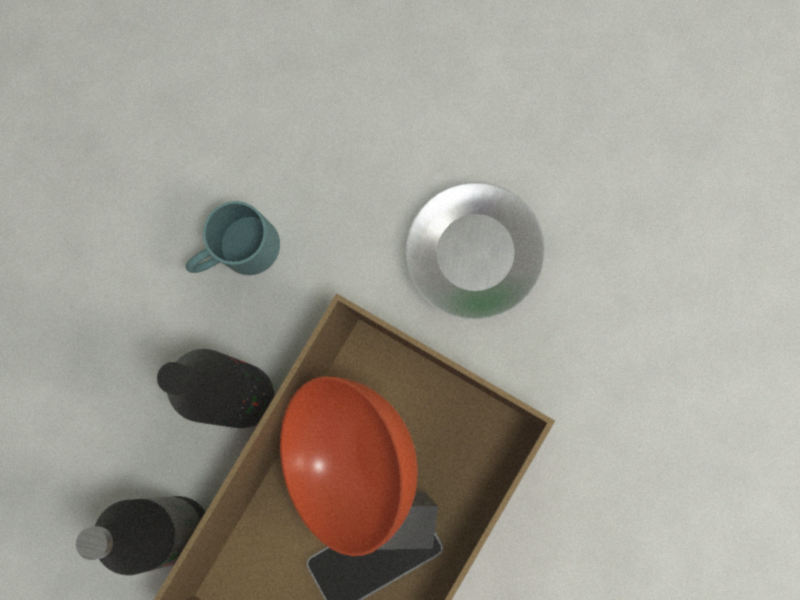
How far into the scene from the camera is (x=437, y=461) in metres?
1.48

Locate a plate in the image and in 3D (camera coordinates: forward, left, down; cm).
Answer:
(475, 250), at (150.2, -8.8, -5.7)

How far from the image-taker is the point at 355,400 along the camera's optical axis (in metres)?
1.36

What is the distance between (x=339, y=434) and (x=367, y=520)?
0.10 metres

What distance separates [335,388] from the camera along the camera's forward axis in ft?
4.42

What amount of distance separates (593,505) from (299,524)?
335 mm

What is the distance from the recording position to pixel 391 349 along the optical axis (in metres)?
1.50

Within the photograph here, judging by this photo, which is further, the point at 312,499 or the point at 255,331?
the point at 255,331

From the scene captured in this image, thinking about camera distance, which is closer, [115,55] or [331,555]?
[331,555]

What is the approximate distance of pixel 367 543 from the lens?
132.6 cm

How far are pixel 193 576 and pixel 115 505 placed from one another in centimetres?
15.3

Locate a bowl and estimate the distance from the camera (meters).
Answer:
[347, 464], 1.392 meters

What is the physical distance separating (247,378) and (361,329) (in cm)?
18.4

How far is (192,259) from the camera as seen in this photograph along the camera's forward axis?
4.806 ft

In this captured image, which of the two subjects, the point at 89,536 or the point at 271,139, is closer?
the point at 89,536

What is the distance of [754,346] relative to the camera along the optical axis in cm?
146.1

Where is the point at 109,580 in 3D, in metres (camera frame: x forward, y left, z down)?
(1.498, 0.336, 0.324)

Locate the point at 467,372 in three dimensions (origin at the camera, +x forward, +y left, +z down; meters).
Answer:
(1.319, -0.069, 0.074)

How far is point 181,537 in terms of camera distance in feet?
4.50
